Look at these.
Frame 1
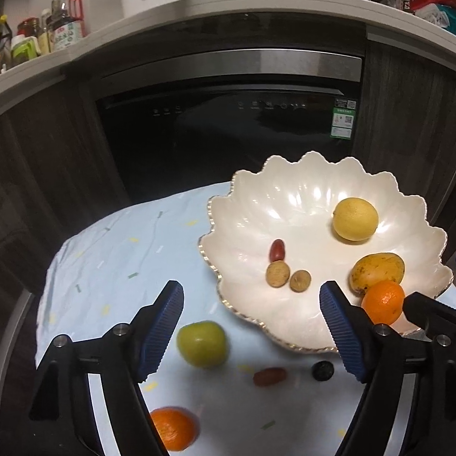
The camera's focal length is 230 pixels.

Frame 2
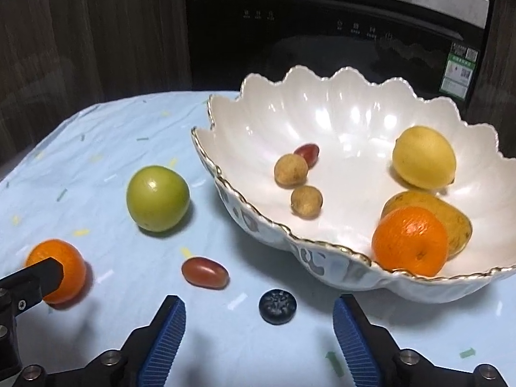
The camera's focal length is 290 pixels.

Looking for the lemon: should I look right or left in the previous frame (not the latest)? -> right
